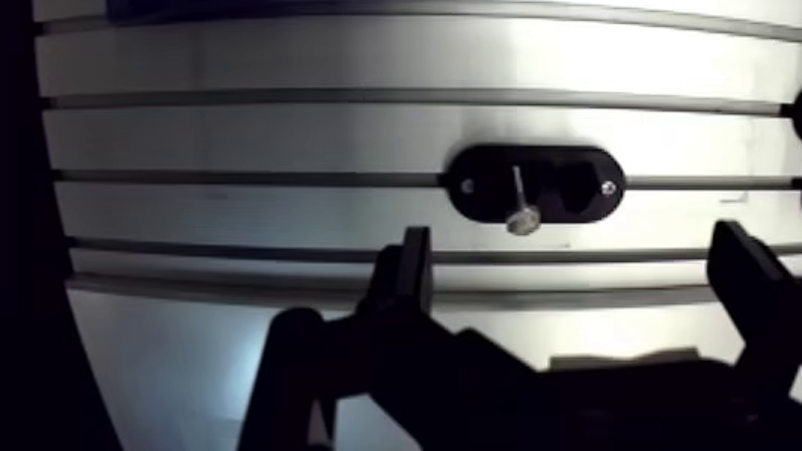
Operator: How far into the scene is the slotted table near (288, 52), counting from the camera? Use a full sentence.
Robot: The camera sees the slotted table at a depth of 30.8 cm.
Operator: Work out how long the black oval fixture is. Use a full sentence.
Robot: From one end to the other, the black oval fixture is roughly 10.6 cm.
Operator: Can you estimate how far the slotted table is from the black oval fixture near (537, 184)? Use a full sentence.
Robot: The distance separating the black oval fixture and the slotted table is roughly 15.8 cm.
